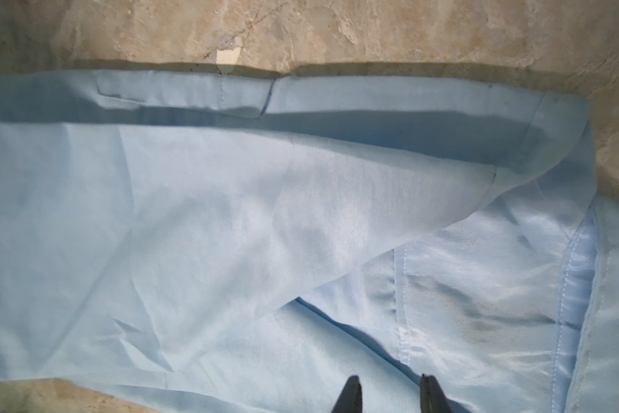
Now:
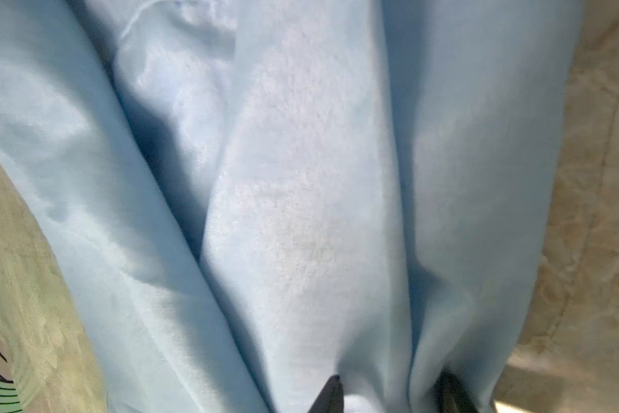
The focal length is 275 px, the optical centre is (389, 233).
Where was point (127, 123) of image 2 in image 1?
out of view
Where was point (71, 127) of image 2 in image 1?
out of view
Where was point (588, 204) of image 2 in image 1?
out of view
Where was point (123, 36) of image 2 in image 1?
out of view
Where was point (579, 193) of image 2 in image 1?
out of view
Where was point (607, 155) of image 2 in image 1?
out of view
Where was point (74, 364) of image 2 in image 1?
out of view
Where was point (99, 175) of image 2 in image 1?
out of view
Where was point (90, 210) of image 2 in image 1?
out of view
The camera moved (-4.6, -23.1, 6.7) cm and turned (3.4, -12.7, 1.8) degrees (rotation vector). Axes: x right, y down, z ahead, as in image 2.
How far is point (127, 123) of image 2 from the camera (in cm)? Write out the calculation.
In image 1: out of view, so can't triangulate
Depth by eye ≈ 11.3 cm
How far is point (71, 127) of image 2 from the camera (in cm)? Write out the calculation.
In image 1: out of view, so can't triangulate
Depth by eye ≈ 10.7 cm
